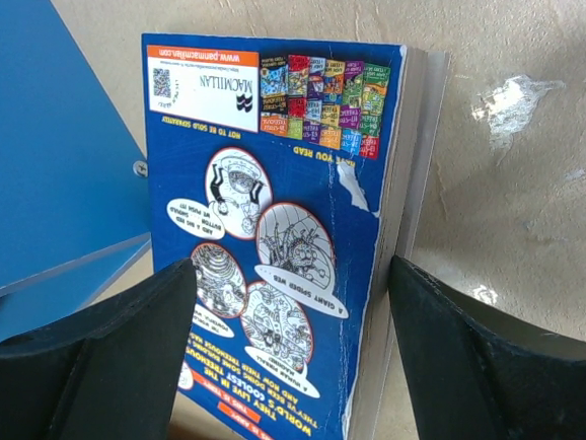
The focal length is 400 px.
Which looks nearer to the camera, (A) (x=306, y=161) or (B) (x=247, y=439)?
(A) (x=306, y=161)

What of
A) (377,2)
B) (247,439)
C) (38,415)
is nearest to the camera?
(38,415)

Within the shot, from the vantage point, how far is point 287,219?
149 millimetres

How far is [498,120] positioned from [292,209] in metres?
0.076

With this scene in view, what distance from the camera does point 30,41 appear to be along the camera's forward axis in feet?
0.699

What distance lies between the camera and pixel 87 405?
0.072 m

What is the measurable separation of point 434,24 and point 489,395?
0.379ft

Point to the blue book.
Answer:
(276, 203)

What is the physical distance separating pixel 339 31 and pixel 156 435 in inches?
5.79

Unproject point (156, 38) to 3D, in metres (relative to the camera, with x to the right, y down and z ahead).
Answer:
(-0.058, -0.077, 0.168)

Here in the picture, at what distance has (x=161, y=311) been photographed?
0.111 metres

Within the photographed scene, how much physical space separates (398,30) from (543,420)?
0.411 feet

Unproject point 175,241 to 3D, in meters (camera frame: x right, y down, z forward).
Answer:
(-0.058, 0.011, 0.197)

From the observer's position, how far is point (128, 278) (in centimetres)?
27.8

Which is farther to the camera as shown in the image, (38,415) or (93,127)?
(93,127)

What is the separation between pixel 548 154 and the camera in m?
0.126

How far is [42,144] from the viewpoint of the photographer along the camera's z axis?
189mm

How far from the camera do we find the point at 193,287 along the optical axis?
0.144m
